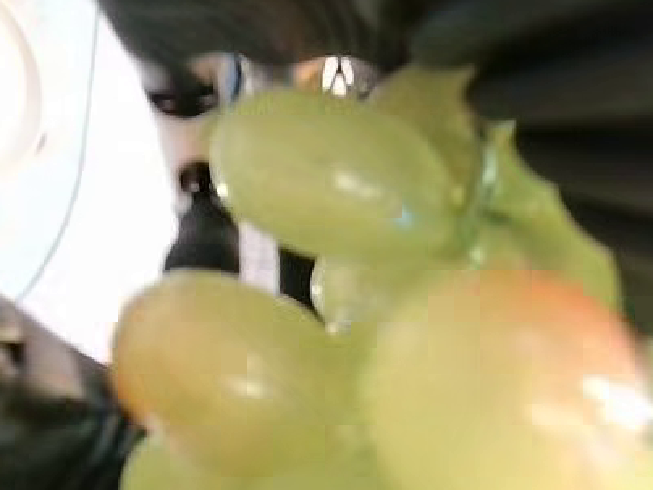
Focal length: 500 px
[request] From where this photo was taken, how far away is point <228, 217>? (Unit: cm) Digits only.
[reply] 11.5
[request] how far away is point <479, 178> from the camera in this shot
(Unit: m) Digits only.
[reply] 0.070
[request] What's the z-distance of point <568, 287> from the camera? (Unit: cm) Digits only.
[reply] 6.1
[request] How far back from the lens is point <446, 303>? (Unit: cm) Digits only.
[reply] 6.6
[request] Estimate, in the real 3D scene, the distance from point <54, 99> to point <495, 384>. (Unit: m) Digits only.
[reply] 0.707
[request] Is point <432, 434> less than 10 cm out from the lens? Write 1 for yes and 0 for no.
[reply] 1
